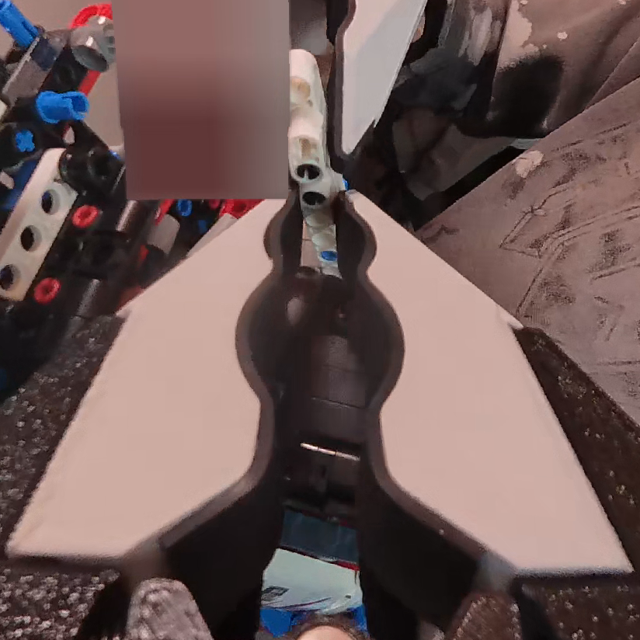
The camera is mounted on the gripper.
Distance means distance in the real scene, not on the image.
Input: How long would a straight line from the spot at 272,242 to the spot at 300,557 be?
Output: As the crow flies, the spot at 272,242 to the spot at 300,557 is 2.9 inches.
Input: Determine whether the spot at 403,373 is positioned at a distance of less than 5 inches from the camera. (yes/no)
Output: yes
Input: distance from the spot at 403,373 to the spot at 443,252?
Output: The spot at 403,373 and the spot at 443,252 are 10.9 inches apart.
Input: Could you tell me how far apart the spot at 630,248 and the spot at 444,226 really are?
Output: The actual distance between the spot at 630,248 and the spot at 444,226 is close to 4.3 inches.
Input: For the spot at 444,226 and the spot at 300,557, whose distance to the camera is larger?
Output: Seen from the camera, of the spot at 444,226 and the spot at 300,557 the further one is the spot at 444,226.
